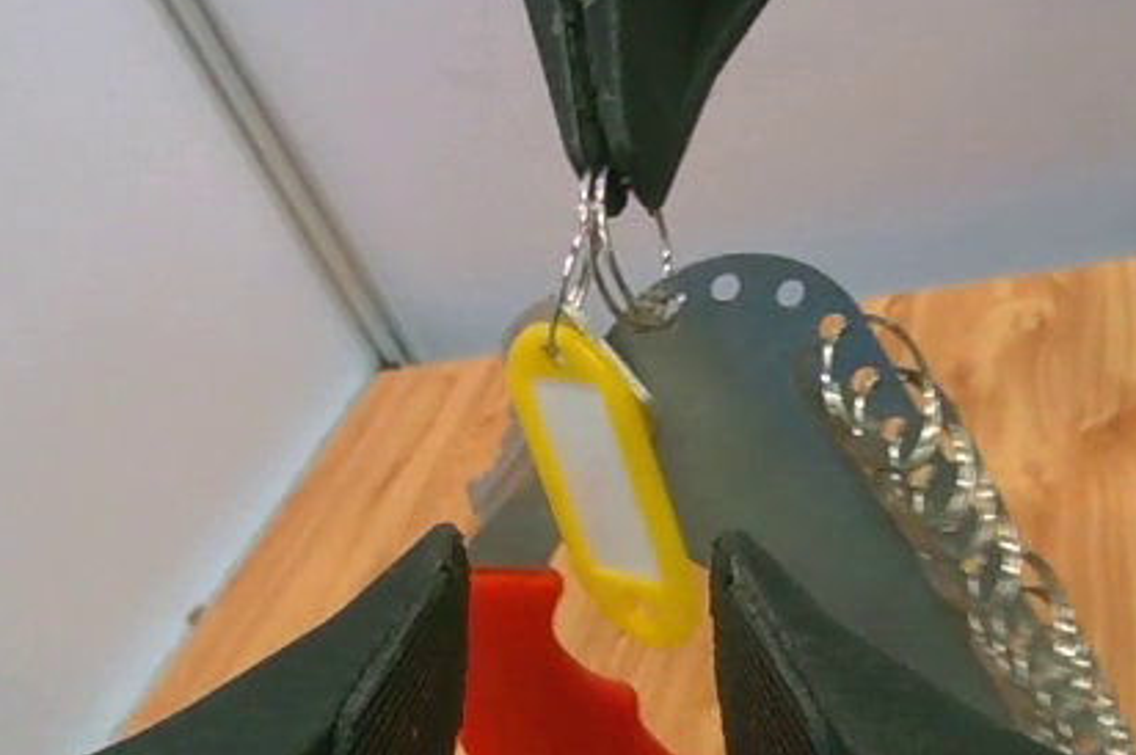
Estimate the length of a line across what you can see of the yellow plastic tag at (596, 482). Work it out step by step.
True span ≈ 1.7 cm
Endpoints: (546, 498), (660, 463)
Span in pixels = √((660 − 546)² + (498 − 463)²) = 119 px
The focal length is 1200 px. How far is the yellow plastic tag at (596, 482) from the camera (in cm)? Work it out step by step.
Depth = focal length × true span ÷ span in pixels = 1200 × 1.7 ÷ 119 = 17.1 cm
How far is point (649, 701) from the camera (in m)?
0.60
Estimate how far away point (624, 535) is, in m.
0.17
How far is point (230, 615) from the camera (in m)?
0.82
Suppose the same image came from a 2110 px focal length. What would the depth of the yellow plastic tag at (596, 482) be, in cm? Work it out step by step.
Depth = focal length × true span ÷ span in pixels = 2110 × 1.7 ÷ 119 = 30.1 cm
